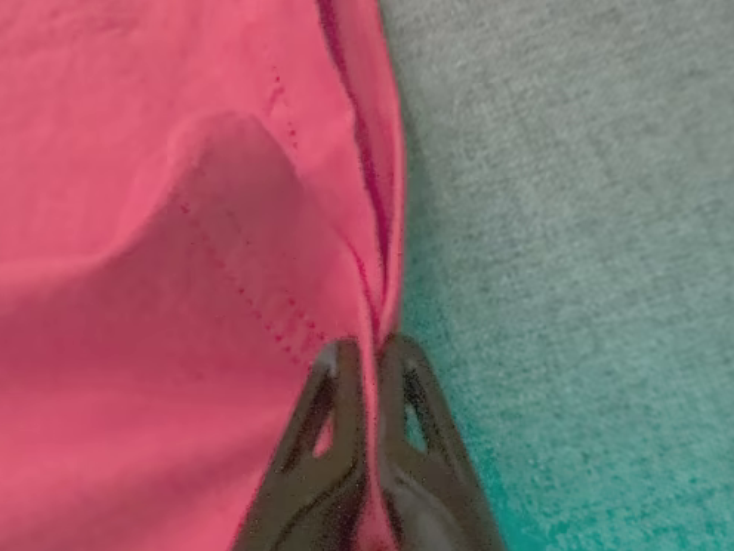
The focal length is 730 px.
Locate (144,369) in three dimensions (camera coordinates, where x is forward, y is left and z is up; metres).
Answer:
(0.111, 0.034, -0.014)

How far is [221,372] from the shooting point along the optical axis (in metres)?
0.11

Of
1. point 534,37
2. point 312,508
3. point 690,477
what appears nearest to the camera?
point 312,508

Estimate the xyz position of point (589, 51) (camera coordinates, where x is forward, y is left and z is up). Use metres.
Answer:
(0.115, -0.035, 0.036)

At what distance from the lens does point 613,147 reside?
0.359 feet

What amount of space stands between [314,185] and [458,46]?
0.04 meters

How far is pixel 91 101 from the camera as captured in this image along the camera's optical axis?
0.428 feet

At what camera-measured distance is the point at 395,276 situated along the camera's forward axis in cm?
10.5

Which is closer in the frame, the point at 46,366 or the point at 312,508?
the point at 312,508

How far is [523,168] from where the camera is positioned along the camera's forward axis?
112mm

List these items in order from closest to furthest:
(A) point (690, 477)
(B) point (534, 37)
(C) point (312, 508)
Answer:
(C) point (312, 508), (A) point (690, 477), (B) point (534, 37)

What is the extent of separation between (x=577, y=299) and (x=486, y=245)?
0.050 feet

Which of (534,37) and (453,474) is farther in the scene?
(534,37)

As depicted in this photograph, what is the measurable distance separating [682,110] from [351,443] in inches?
2.79

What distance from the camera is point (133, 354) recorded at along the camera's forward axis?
0.11 m

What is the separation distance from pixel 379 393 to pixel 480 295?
27 millimetres

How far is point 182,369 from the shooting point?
0.11 metres

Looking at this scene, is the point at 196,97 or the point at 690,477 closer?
the point at 690,477

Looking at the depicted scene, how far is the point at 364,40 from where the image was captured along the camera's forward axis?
0.12 meters

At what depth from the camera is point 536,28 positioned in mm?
118

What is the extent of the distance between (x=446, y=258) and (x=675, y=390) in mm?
36

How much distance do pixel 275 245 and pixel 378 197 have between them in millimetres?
17

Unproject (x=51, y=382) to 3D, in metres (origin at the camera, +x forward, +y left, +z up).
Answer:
(0.115, 0.049, -0.017)
